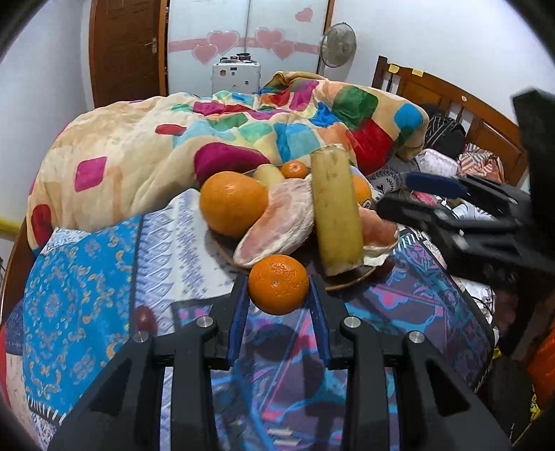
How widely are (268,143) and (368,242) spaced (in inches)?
14.62

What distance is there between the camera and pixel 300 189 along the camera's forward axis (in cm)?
18.4

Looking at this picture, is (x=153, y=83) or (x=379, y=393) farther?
(x=153, y=83)

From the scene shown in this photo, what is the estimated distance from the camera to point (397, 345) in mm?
64

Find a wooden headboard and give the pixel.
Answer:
(457, 103)

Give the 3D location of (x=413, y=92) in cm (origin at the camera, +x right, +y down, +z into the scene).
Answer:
(88.9, -87.4, 102.2)

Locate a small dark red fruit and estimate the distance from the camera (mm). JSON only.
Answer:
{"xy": [145, 318], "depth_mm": 138}

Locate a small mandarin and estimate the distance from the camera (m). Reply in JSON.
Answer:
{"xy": [278, 284], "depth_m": 0.106}

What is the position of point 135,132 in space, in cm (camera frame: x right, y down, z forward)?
(-37.6, -24.6, 44.7)

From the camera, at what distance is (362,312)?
0.169 meters

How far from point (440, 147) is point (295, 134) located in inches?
29.90

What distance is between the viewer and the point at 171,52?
1217mm

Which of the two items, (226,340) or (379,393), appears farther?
(226,340)

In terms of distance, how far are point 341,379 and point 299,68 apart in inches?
89.68

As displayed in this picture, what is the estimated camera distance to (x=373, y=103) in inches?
21.03

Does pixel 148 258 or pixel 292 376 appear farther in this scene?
pixel 148 258

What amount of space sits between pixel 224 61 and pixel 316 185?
5.487 feet

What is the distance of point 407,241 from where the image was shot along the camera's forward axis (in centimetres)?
23.1

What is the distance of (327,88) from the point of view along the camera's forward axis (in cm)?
64.8

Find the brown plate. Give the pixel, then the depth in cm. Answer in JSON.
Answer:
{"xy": [350, 281], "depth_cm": 16.7}

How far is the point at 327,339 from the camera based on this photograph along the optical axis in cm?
7.2
